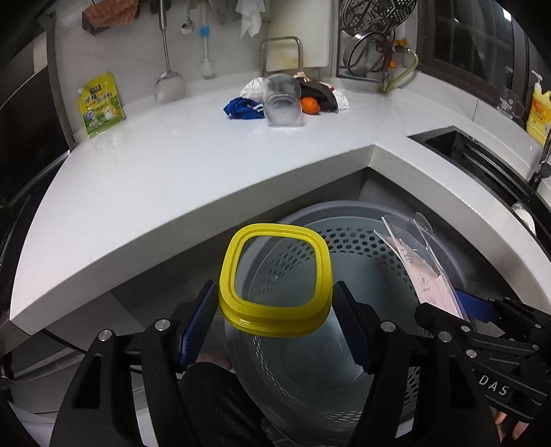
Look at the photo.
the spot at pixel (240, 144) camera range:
22.4 centimetres
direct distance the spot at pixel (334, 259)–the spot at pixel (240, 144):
21.2 centimetres
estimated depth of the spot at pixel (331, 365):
28.0 centimetres
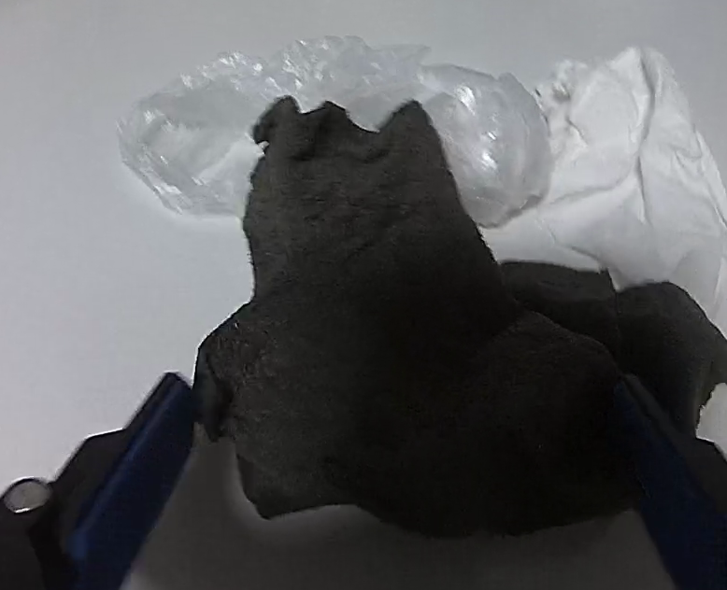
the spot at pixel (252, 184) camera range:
13.0 centimetres
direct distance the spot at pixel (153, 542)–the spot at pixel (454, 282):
9.2 centimetres
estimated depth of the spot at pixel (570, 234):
16.8 centimetres
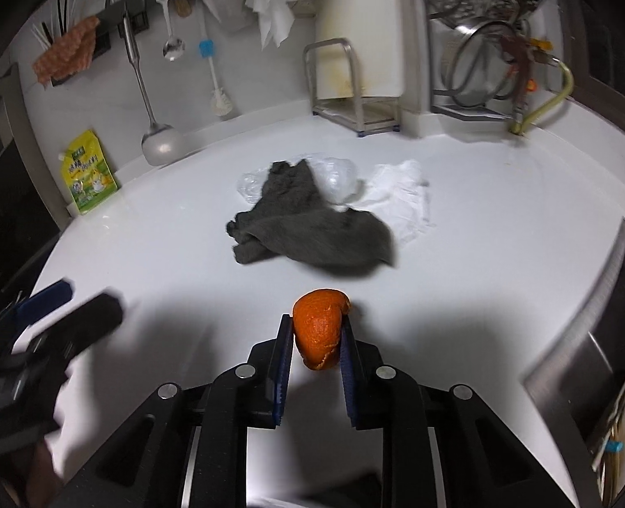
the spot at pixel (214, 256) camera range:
20.9 centimetres
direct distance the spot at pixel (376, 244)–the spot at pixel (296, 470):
14.0 centimetres
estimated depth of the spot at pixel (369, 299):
15.7 centimetres
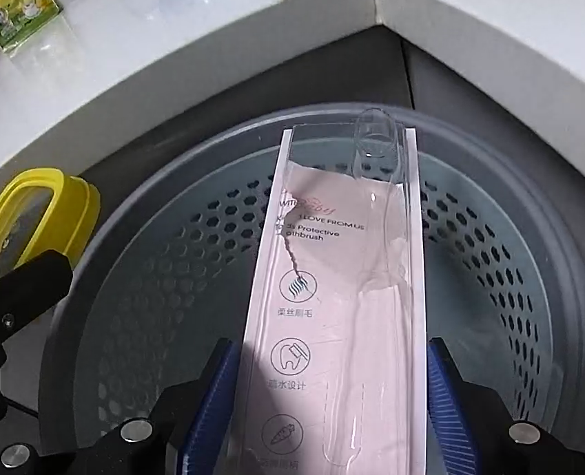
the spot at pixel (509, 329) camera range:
20.4 centimetres
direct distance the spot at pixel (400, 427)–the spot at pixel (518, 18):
14.7 centimetres
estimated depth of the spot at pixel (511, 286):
19.0 centimetres
